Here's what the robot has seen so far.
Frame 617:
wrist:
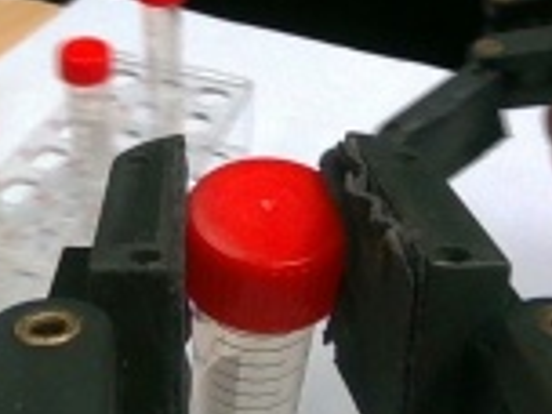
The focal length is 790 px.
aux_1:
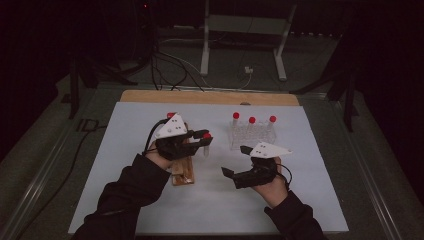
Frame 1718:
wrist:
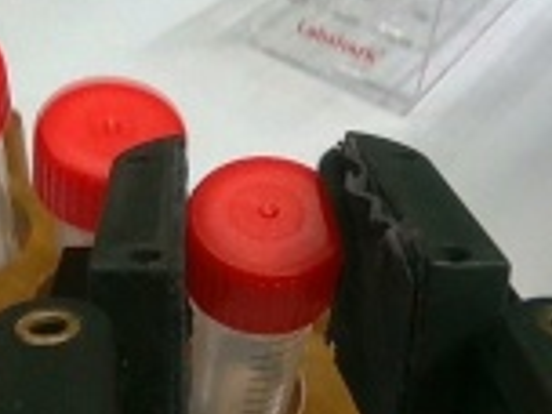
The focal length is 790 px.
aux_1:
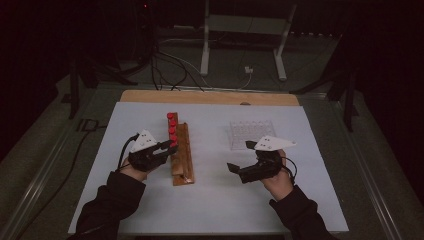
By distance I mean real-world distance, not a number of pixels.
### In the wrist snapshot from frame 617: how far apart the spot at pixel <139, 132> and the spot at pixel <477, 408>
29.5 centimeters

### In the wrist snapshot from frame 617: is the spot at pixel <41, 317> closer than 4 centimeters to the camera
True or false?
false

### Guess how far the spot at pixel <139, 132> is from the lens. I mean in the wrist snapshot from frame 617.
35.7 centimeters

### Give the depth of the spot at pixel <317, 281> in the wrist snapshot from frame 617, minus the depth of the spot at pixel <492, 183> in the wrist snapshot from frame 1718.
-21.6 centimeters

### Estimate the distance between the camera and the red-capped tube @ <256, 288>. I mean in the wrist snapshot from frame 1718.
8.3 centimeters

